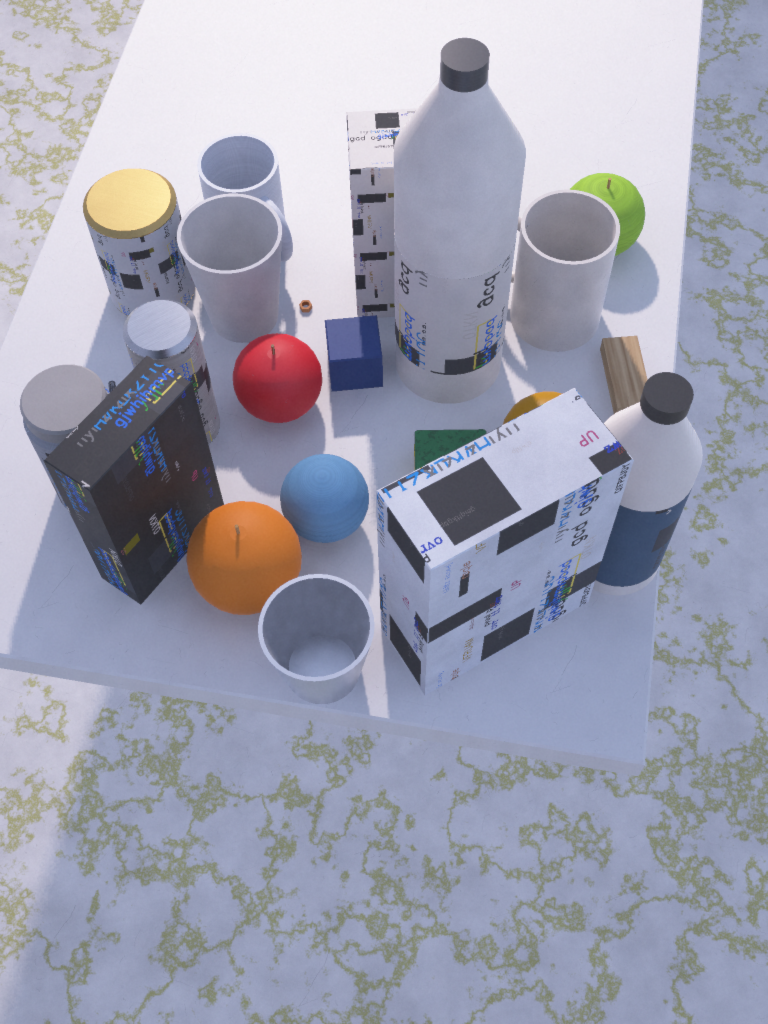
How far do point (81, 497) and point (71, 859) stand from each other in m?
0.842

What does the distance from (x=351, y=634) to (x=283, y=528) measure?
0.295 ft

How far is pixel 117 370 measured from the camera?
3.284ft

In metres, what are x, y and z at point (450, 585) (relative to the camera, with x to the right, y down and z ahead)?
(0.040, 0.044, 0.716)

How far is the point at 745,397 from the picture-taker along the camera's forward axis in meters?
1.784

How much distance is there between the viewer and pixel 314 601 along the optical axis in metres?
0.843

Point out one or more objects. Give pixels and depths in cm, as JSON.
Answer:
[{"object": "cube", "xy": [354, 353], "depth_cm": 95.3}, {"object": "cup", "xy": [317, 635], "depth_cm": 87.8}]

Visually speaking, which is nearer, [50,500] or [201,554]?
[201,554]

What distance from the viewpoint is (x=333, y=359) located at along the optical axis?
3.120ft

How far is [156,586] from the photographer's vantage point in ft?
2.957

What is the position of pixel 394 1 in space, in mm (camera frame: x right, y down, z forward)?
(11, -519, 1221)

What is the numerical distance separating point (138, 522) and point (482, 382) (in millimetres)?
308

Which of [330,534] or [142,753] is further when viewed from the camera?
[142,753]

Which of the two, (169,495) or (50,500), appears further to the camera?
(50,500)

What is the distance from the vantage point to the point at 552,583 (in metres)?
0.815

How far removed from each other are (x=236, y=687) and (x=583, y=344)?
1.338 feet

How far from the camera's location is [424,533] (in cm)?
69.4

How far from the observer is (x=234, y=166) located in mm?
1033
